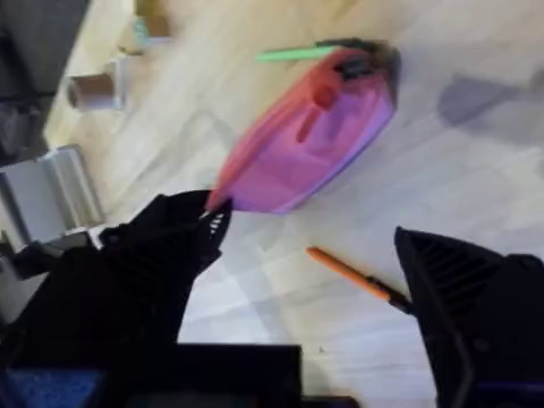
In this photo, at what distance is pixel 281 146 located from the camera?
1.200 feet

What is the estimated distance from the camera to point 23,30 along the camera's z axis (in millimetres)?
3530

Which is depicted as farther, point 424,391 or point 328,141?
point 424,391

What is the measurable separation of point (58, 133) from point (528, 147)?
95.5 centimetres

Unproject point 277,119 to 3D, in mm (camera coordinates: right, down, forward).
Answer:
(5, -70, 340)

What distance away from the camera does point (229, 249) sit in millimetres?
621

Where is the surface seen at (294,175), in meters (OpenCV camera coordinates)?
(0.022, -0.028, 0.397)

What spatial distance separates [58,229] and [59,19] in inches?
103.96

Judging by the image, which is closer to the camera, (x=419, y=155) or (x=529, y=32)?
(x=529, y=32)

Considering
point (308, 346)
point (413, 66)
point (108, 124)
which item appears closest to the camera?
point (413, 66)

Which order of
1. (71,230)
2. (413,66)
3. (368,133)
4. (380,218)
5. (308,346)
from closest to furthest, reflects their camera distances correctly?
(413,66) → (368,133) → (380,218) → (308,346) → (71,230)

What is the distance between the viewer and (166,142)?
64.8cm

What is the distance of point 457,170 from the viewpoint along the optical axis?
33.5 cm

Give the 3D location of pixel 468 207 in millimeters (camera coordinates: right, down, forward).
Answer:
(165, 3, 339)

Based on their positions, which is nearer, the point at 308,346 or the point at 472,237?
the point at 472,237

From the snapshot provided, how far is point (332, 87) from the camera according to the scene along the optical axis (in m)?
0.300

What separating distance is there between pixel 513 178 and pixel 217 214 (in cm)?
27.6

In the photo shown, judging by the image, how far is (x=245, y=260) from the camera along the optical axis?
60.0 cm

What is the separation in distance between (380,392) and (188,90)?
0.456m

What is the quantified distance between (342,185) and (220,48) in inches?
8.77

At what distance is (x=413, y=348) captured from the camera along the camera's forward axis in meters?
0.434

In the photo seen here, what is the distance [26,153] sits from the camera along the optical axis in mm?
4230

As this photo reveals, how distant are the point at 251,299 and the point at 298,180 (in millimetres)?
282
